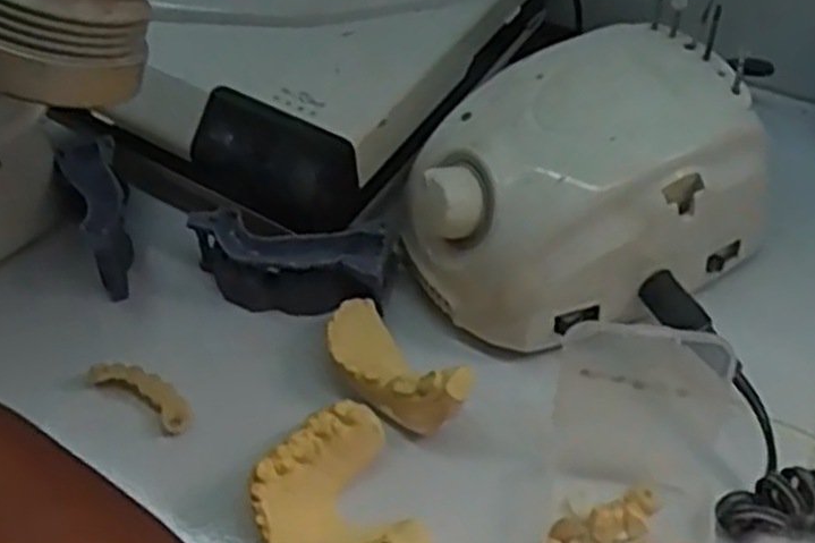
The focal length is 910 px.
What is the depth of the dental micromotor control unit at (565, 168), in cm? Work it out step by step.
Edge pixels: (406, 254), (757, 114)
Actual size ≈ 15.7 cm
Apparent size = sqrt((757 - 406)^2 + (254 - 114)^2) = 378 px
Depth = focal length * actual size / apparent size = 910 * 15.7 / 378 = 37.8 cm
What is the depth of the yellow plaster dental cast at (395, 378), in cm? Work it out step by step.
Edge pixels: (326, 321), (455, 412)
Actual size ≈ 6.0 cm
Apparent size = sqrt((455 - 326)^2 + (412 - 321)^2) = 158 px
Depth = focal length * actual size / apparent size = 910 * 6.0 / 158 = 34.6 cm
